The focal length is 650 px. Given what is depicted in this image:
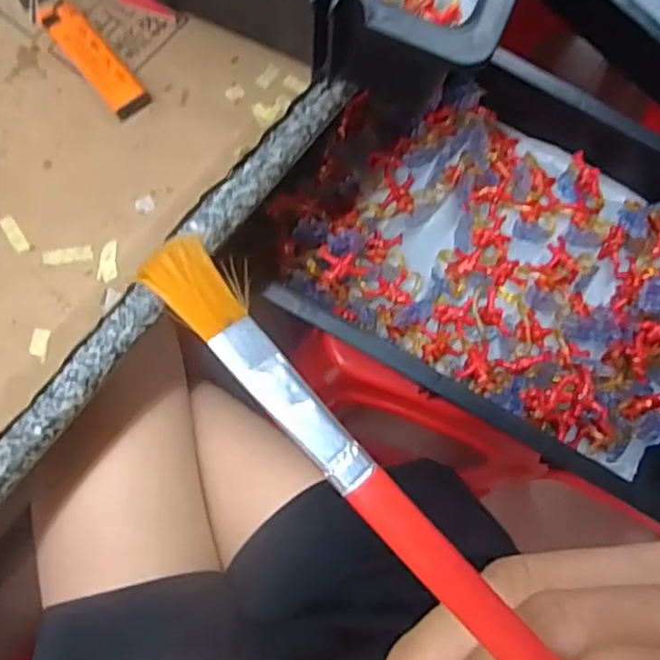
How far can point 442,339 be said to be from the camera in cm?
60.3

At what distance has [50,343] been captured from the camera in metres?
0.355

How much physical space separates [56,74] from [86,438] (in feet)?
0.903

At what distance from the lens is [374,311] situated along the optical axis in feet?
1.967

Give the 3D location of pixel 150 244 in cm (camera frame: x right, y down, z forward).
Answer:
(-10.0, -4.9, 36.6)

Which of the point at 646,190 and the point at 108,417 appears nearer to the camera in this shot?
the point at 108,417

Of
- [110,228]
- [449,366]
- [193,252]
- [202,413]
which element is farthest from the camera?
[449,366]

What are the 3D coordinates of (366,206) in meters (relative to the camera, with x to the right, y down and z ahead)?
(0.036, -0.121, 0.624)

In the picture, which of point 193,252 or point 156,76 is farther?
point 156,76

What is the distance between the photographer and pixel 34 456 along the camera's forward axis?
1.172ft

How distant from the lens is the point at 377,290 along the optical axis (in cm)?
59.7

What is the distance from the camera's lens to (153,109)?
37.9 centimetres

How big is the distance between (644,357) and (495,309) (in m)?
0.138

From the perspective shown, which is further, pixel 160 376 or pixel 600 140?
pixel 600 140

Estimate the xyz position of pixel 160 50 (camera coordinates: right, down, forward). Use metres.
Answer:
(-0.102, -0.169, 0.386)

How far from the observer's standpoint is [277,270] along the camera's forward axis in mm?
576

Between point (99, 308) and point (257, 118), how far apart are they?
143 mm

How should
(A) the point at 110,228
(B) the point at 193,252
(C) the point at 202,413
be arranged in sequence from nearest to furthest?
(B) the point at 193,252 → (A) the point at 110,228 → (C) the point at 202,413

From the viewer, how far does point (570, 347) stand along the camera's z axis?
0.611m

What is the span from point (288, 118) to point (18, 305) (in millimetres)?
187

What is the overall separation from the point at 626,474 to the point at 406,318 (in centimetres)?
24.3

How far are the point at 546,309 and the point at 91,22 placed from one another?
1.485 ft

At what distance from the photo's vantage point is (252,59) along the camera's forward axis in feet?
1.275
